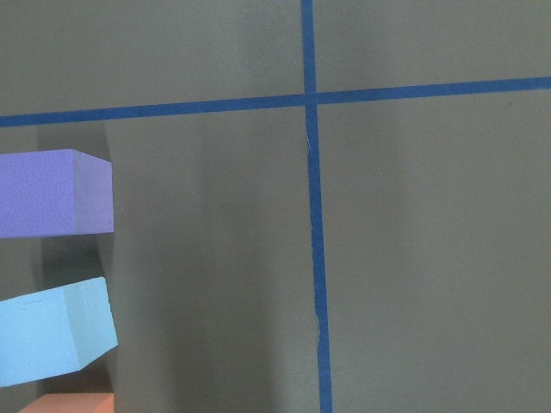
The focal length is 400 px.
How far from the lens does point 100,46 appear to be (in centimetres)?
35.1

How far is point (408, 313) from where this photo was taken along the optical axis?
12.77 inches

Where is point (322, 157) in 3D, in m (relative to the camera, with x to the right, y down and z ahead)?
(0.039, -0.040, 0.335)

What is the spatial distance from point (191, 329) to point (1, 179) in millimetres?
184

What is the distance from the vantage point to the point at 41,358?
278mm

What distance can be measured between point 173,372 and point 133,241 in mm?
115

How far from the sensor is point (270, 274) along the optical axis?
1.090 feet

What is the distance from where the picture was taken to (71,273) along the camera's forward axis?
342 millimetres

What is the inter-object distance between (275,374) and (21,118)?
314 mm

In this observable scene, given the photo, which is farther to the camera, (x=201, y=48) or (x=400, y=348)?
(x=201, y=48)

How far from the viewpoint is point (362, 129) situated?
0.33m

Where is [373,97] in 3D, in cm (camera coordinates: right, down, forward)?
(8.2, -9.1, 33.5)

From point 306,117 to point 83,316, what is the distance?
236 millimetres

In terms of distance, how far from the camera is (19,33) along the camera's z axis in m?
0.36

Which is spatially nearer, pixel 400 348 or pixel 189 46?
pixel 400 348

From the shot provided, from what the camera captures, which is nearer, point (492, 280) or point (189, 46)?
point (492, 280)

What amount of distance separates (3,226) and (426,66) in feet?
1.15

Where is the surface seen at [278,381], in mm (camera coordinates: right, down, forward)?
(2, 146, 327)

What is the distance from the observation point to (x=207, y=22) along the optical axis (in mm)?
346

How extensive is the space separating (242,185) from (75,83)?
0.17 m

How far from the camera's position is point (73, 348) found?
278mm
